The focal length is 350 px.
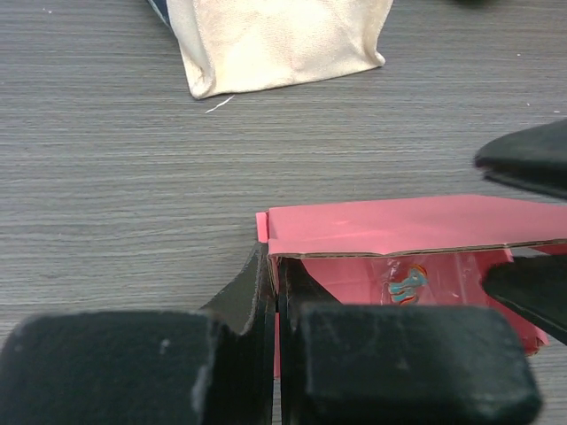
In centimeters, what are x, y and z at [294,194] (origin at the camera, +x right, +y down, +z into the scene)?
(0.6, -1.3, 21.8)

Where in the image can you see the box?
(399, 226)

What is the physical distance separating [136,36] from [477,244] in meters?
0.288

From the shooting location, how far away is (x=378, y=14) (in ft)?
0.765

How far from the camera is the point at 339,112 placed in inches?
9.88

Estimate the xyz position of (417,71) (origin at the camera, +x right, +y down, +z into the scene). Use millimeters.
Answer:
(106, -114, 275)

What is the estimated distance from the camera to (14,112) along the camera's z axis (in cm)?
23.5

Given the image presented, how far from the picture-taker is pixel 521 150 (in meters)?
0.080

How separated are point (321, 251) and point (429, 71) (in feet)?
0.778

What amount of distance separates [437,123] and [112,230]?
0.754ft

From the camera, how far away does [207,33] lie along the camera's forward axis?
224mm

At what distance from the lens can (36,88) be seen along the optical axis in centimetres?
24.5

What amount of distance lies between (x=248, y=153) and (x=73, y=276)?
4.90 inches

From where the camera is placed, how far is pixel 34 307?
0.585ft

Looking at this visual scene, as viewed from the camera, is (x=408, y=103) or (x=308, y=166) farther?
(x=408, y=103)

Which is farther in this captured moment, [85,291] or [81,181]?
[81,181]

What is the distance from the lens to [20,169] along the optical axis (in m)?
0.215

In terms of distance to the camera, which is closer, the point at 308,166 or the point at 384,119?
the point at 308,166
